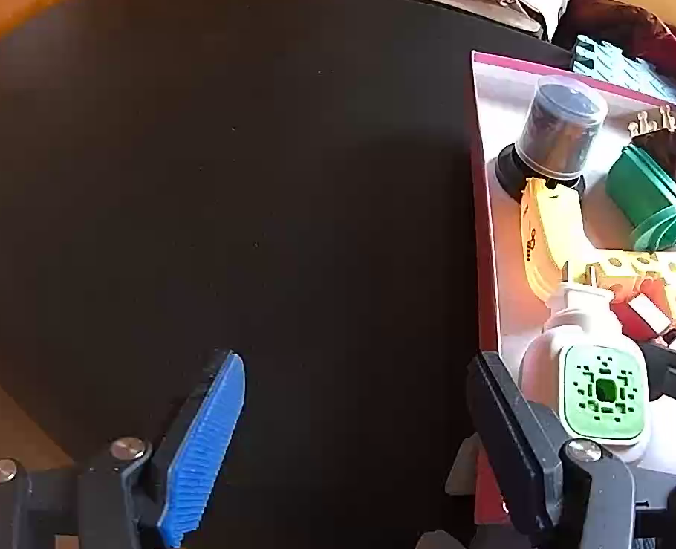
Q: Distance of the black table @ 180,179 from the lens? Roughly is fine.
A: The black table @ 180,179 sits about 29 cm away.
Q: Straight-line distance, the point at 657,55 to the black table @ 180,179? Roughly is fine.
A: Close to 54 cm.
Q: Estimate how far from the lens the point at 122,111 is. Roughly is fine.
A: Maybe 33 cm.
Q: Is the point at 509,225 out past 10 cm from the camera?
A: Yes
